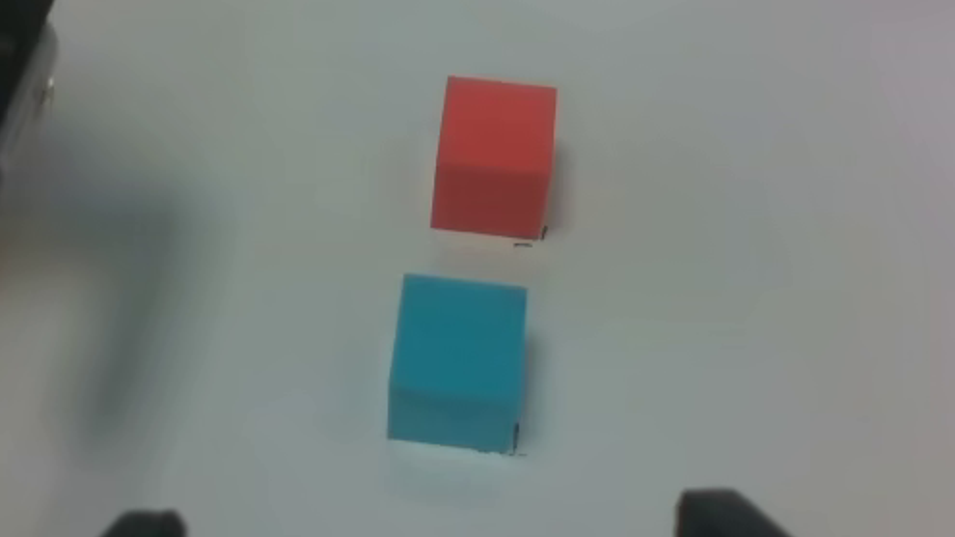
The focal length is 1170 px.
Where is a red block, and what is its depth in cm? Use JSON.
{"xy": [496, 143], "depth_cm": 41.3}
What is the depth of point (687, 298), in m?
0.430
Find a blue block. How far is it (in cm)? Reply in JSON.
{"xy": [458, 366], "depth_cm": 36.7}
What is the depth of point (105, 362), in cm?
40.8
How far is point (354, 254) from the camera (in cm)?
43.6
